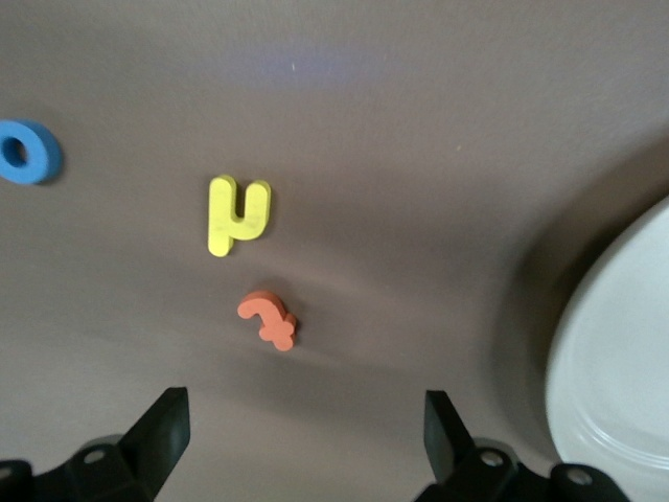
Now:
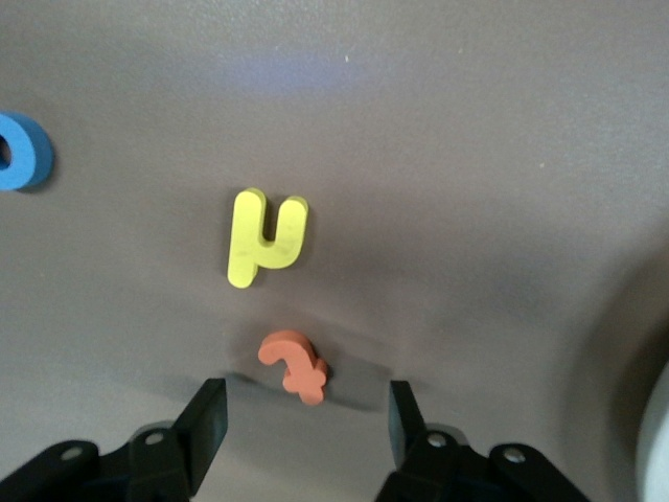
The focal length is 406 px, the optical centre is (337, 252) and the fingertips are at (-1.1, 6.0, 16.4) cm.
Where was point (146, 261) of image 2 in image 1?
[141, 238]
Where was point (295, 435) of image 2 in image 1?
[273, 376]
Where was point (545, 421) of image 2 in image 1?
[478, 344]
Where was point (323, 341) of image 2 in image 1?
[291, 298]
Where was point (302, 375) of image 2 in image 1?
[274, 326]
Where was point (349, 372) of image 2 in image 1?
[314, 322]
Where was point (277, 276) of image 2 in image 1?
[249, 245]
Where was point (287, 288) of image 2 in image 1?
[259, 254]
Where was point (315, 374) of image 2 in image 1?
[285, 326]
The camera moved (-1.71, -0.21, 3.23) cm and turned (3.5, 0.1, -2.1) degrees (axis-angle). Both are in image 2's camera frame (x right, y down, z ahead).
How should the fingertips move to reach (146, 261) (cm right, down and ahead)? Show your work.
Same point in image 1: (141, 238)
Lens distortion: small
Without the rotation = (141, 238) rotated by (-3.5, -0.1, 2.1) degrees = (140, 256)
Shift in x = 140 - 146 = -6 px, too small to triangulate
Depth by eye: about 14.5 cm
Right of the camera = (x - centre x) * depth / focal length = (146 - 337) * 14.5 / 406 = -6.8 cm
Down from the camera = (y - centre y) * depth / focal length = (261 - 252) * 14.5 / 406 = 0.3 cm
From the fingertips = (right, down, depth) - fingertips = (-6.8, 0.3, 14.5) - (-1.1, 6.0, 16.4) = (-5.7, -5.7, -1.9) cm
If I closed now, would that point be between the fingertips? no
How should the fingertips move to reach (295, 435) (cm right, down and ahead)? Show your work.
Same point in image 1: (273, 376)
Lens distortion: small
Without the rotation = (273, 376) rotated by (-3.5, -0.1, 2.1) degrees = (266, 401)
Shift in y = 401 - 435 = -34 px
Pixels from centre = 401 - 252 = 149 px
Depth = (focal length * move down - pixels from centre * move ahead) / shift = (406 * (-0.21) - 149 * 3.23) / (-34) = (-85.26 - 481.27) / (-34) = -566.53 / (-34) = 16.7 cm
Right of the camera = (x - centre x) * depth / focal length = (295 - 337) * 16.7 / 406 = -1.7 cm
Down from the camera = (y - centre y) * depth / focal length = (435 - 252) * 16.7 / 406 = 7.5 cm
From the fingertips = (right, down, depth) - fingertips = (-1.7, 7.5, 16.7) - (-1.1, 6.0, 16.4) = (-0.6, 1.5, 0.3) cm
If I closed now, would that point be between the fingertips? maybe
